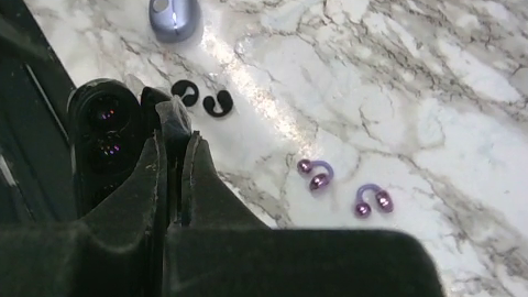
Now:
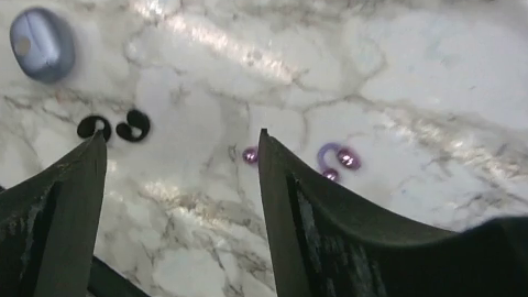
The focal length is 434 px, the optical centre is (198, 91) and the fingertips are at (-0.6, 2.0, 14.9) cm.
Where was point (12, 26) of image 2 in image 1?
out of view
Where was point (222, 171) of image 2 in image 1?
[275, 169]
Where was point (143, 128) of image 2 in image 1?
[225, 109]
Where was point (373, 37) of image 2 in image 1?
[441, 120]
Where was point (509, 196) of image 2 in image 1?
[504, 289]
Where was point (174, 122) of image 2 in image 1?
[252, 115]
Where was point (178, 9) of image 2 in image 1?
[293, 32]
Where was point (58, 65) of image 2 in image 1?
[181, 31]
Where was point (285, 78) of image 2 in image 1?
[357, 120]
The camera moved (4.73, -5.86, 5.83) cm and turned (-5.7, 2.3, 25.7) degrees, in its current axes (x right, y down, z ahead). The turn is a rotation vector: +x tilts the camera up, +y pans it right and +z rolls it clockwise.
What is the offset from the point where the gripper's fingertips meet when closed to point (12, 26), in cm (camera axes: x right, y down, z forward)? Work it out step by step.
Same point in image 1: out of view, so can't triangulate
Depth ≈ 35.1 cm
Right of the camera ≈ -15.2 cm
Down from the camera ≈ -5.3 cm
From the fingertips = (right, down, depth) − fingertips = (-15.2, -5.3, 35.1) − (-0.6, 2.0, 14.9) = (-14.6, -7.3, 20.2) cm
Would the fingertips close on that exact spot? no
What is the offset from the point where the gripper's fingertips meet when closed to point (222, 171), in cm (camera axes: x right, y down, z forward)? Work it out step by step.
Same point in image 1: (275, 169)
Lens distortion: small
With the camera's turn undone = (275, 169) rotated by (5.7, -2.3, -25.7) degrees = (273, 90)
Disparity in y = 90 − 171 = -81 px
Pixels from centre = 90 − 91 = -1 px
Depth = (focal length × move down − pixels from centre × move ahead) ÷ disparity = (434 × (-5.86) − (-1) × 5.83) ÷ (-81) = (-2543.24 − (-5.83)) ÷ (-81) = -2537.41 ÷ (-81) = 31.3 cm
Right of the camera = (x − centre x) × depth ÷ focal length = (222 − 198) × 31.3 ÷ 434 = 1.7 cm
Down from the camera = (y − centre y) × depth ÷ focal length = (171 − 91) × 31.3 ÷ 434 = 5.8 cm
From the fingertips = (right, down, depth) − fingertips = (1.7, 5.8, 31.3) − (-0.6, 2.0, 14.9) = (2.3, 3.8, 16.4) cm
Would the fingertips close on that exact spot? no
